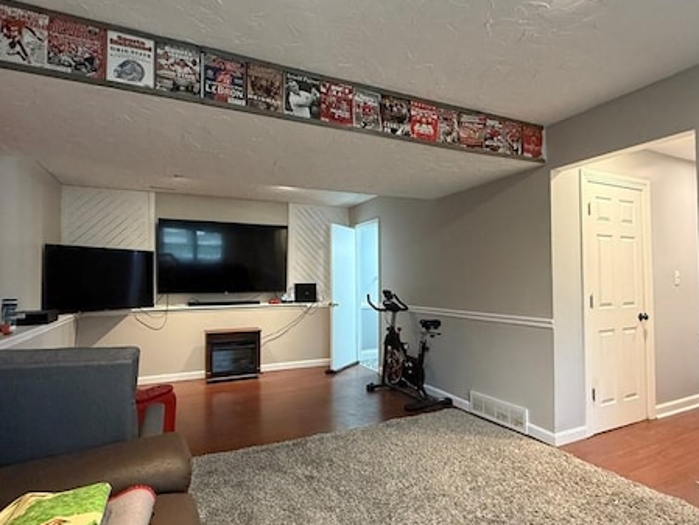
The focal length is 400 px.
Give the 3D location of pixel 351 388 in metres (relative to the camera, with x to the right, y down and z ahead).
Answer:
(0.03, 1.44, 4.51)

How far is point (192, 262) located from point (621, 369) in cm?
466

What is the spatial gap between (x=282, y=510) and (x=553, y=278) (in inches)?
92.8

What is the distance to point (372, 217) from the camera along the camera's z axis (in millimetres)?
5435

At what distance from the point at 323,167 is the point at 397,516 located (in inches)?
88.9

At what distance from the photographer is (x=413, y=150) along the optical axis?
2.60 m

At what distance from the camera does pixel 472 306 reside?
12.0 ft

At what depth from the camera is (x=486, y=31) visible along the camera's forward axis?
1760mm

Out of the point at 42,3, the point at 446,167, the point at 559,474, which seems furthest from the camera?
the point at 446,167

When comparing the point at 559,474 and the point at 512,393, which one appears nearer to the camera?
the point at 559,474

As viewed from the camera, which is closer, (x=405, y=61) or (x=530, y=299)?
(x=405, y=61)

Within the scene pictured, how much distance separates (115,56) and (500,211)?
285 centimetres

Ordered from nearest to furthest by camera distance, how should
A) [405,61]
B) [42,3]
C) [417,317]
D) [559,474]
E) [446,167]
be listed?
[42,3], [405,61], [559,474], [446,167], [417,317]

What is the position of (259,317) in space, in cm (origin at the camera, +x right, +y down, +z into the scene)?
(-120, 74, 536)

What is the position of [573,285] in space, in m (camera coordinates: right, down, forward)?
(1.73, 0.18, 3.00)

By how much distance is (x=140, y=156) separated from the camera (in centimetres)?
271

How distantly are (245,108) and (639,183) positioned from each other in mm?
3328

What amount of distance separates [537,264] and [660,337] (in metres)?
1.56

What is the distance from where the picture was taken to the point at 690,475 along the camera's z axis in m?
2.36

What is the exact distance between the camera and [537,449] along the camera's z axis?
2.75 m

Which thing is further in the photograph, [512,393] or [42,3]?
[512,393]

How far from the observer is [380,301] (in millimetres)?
5263

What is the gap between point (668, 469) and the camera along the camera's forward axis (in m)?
2.45
